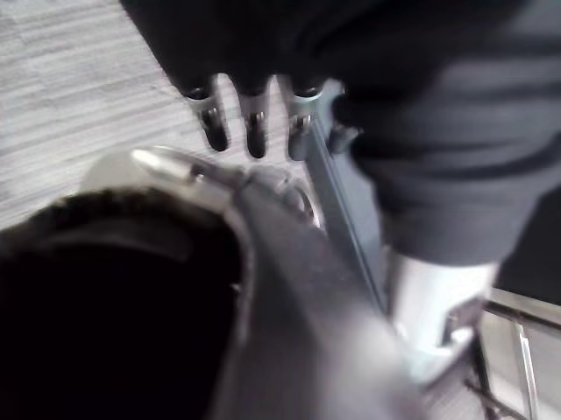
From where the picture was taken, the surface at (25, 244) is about 11.7 centimetres away.
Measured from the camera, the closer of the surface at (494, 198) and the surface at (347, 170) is the surface at (494, 198).
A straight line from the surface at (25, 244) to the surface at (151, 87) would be 51.2 centimetres long.
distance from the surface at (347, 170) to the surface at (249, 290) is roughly 49.9 centimetres
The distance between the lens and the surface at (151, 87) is 52.5 centimetres.
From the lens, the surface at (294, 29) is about 6.0 centimetres away.
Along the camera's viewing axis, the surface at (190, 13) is 6.6 centimetres out.
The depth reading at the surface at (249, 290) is 7.8 centimetres.
